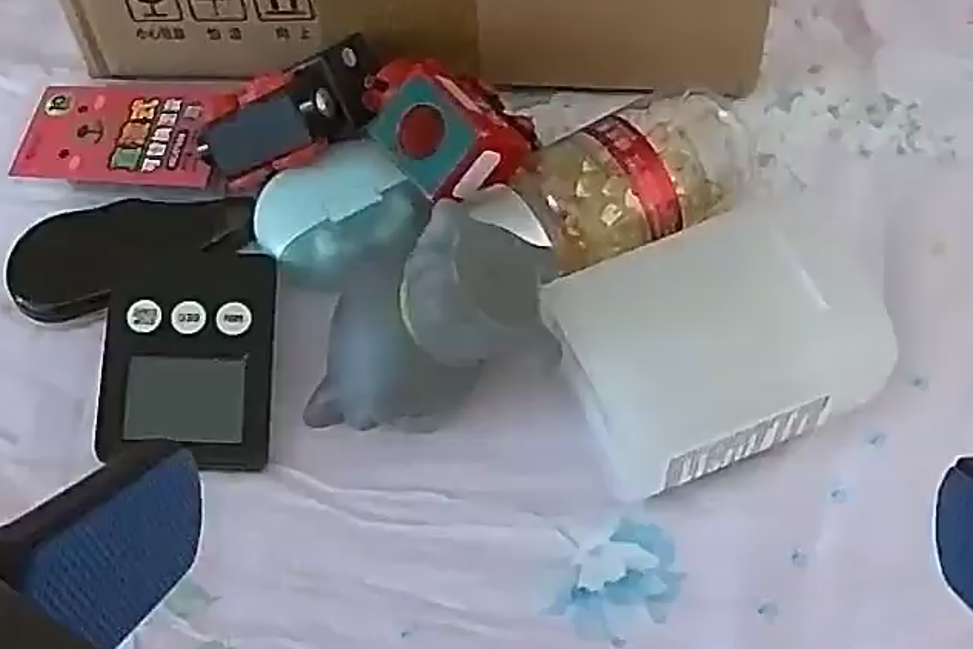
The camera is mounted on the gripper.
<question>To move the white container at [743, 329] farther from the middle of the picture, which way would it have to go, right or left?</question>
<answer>Right.</answer>
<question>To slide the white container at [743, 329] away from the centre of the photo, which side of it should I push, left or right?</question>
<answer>Left.</answer>
